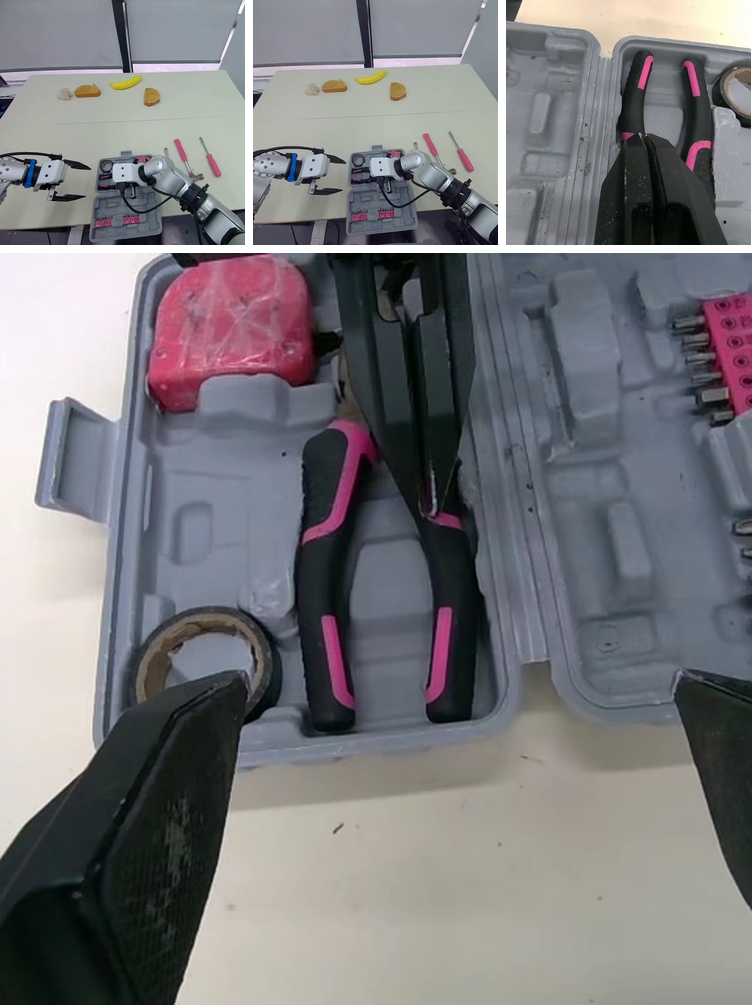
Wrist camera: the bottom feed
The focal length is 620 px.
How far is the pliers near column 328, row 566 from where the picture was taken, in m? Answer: That's 0.184 meters.
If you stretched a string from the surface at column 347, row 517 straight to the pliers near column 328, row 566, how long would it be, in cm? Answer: approx 1.7 centimeters
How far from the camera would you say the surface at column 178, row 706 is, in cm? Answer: It's about 7.9 centimeters away.
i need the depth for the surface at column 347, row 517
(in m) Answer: That's 0.189 meters.
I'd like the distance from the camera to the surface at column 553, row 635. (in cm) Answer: The depth is 16.4 centimeters.
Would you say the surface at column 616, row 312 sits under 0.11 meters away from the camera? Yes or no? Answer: no
